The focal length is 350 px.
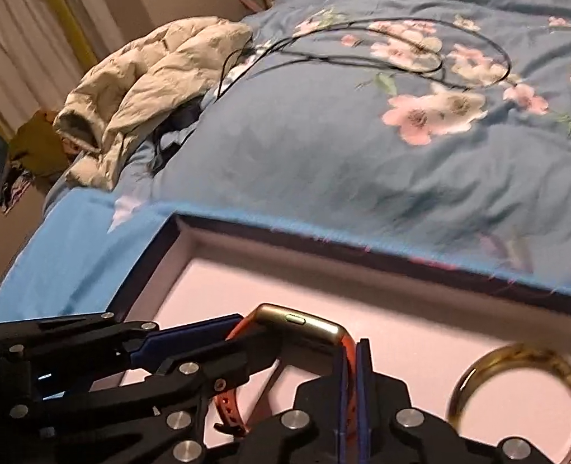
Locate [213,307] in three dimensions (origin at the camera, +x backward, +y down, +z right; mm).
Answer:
(-189, 41, -41)

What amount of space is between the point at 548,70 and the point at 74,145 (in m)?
0.897

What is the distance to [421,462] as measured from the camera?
0.188ft

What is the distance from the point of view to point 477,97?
0.382 metres

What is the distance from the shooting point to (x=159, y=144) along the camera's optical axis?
2.186 feet

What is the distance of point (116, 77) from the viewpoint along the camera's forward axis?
65.7 cm

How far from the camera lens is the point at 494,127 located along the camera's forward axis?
0.349 metres

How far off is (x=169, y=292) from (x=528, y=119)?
44.7 cm

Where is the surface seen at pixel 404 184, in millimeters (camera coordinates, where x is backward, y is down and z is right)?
(-317, -48, 114)

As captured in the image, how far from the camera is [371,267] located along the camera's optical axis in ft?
0.478

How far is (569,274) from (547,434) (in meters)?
0.189

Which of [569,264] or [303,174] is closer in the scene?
[569,264]

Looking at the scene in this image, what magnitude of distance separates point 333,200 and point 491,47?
48.3cm

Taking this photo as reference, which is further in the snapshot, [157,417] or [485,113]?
[485,113]

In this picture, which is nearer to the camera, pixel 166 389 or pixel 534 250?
pixel 166 389

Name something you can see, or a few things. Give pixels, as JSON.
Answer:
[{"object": "amber bangle", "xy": [521, 404]}]

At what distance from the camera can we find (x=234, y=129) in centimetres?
41.8

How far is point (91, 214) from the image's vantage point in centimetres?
32.6
